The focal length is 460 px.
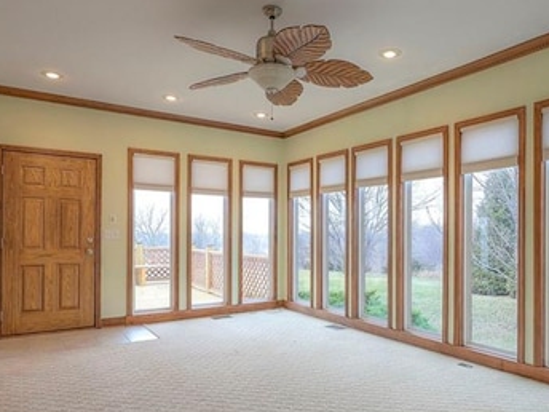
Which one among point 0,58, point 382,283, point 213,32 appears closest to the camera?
point 213,32

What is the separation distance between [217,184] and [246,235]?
0.88 metres

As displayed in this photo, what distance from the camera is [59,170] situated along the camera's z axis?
5667 millimetres

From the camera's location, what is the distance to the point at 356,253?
568 centimetres

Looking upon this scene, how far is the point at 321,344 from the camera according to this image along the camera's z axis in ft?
15.7

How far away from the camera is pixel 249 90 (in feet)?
16.9

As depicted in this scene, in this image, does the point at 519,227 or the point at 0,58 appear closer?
the point at 519,227

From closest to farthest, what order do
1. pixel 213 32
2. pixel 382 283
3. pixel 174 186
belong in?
pixel 213 32 < pixel 382 283 < pixel 174 186

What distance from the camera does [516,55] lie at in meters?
3.85

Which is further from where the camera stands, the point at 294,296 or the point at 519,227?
the point at 294,296

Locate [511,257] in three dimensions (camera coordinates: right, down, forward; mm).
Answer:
(2100, 460, 3895)

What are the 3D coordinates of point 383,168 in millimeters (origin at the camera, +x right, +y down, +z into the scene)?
(1281, -426, 5289)

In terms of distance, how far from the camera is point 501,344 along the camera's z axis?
3908 millimetres

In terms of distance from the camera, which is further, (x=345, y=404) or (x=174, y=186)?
(x=174, y=186)

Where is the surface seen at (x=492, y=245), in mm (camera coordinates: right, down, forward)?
(2002, 360, 4059)

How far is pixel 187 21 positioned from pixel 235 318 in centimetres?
387

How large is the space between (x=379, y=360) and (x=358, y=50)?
2.79 meters

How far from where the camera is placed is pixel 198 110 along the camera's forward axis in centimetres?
610

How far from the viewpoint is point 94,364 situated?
417 centimetres

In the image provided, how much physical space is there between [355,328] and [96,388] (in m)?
3.06

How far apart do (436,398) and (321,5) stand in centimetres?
289

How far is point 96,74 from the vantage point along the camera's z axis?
15.9ft

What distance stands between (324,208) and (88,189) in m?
2.97
